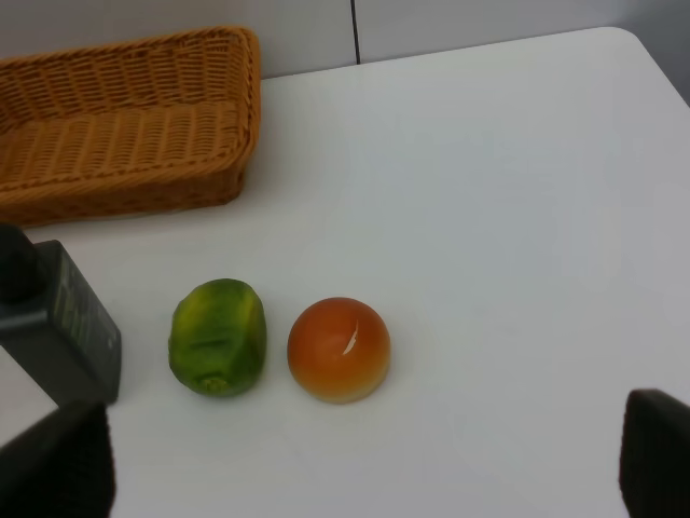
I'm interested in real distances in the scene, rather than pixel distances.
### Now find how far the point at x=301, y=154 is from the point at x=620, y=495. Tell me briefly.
My estimate is 37.1 centimeters.

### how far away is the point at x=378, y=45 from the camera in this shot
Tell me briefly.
Approximately 66.5 centimeters.

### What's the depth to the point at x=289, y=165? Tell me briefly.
That's 57.7 centimeters.

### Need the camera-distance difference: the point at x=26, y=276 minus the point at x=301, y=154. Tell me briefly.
Roughly -24.2 centimeters.

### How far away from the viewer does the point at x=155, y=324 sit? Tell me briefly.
Close to 47.2 centimeters.

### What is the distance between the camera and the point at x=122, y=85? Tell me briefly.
Approximately 63.4 centimeters.

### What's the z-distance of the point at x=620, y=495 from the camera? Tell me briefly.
Looks like 36.0 centimeters.

